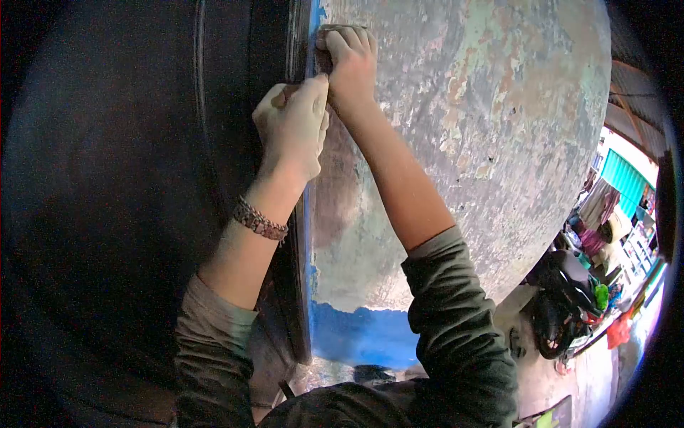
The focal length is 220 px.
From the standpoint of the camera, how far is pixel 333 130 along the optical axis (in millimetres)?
348

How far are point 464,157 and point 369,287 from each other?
1.340 feet

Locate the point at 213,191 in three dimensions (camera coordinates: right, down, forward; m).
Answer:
(-0.125, -0.015, 0.197)

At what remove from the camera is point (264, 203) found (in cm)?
17.6

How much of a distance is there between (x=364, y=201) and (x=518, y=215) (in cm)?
32.8

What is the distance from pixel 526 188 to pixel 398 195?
0.293 metres

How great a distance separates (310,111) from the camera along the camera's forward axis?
182mm

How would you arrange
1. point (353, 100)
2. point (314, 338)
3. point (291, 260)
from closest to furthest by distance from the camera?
1. point (353, 100)
2. point (291, 260)
3. point (314, 338)

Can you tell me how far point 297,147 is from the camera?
0.585 feet

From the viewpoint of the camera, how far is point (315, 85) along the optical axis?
18.9cm

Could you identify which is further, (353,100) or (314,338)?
(314,338)

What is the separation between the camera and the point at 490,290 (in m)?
0.467

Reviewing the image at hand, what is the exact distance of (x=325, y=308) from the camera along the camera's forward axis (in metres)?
0.698

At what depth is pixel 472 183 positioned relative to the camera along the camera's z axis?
0.334 metres

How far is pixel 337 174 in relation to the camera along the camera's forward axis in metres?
0.394

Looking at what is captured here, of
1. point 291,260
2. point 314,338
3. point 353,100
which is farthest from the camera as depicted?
point 314,338

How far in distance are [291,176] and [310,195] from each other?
24.8cm

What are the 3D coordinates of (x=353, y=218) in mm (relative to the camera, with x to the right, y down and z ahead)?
(32, 23, 442)

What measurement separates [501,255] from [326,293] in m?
0.497

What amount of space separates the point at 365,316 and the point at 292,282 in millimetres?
312

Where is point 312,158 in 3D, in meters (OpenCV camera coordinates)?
(-0.023, -0.044, 0.198)
